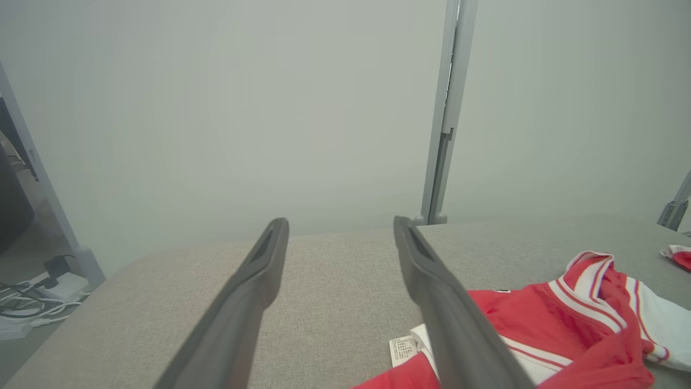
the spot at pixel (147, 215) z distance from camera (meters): 0.686
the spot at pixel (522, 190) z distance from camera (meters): 0.828
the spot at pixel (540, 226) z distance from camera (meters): 0.500
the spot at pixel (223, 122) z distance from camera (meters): 0.623
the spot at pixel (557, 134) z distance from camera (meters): 0.759
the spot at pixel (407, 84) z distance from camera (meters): 0.649
